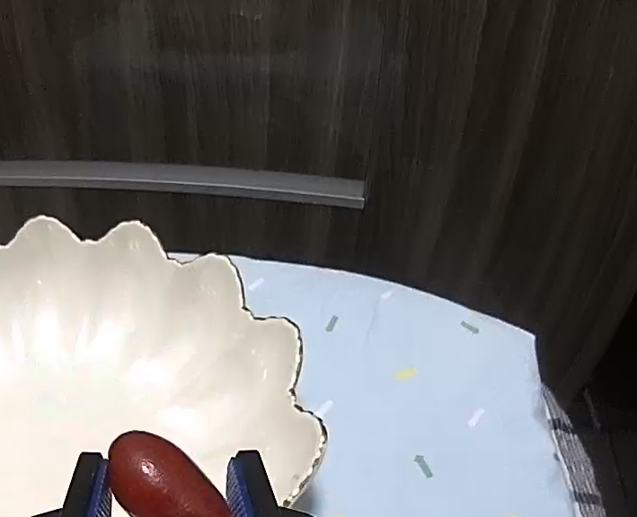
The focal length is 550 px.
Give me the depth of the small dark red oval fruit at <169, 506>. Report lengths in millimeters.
99 millimeters
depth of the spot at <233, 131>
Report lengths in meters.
0.605 meters
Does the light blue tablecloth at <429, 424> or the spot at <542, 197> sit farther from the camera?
the spot at <542, 197>
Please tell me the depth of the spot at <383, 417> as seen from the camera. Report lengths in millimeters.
320 millimeters
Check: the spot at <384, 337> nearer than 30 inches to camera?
yes
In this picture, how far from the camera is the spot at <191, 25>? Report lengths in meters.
0.528 meters
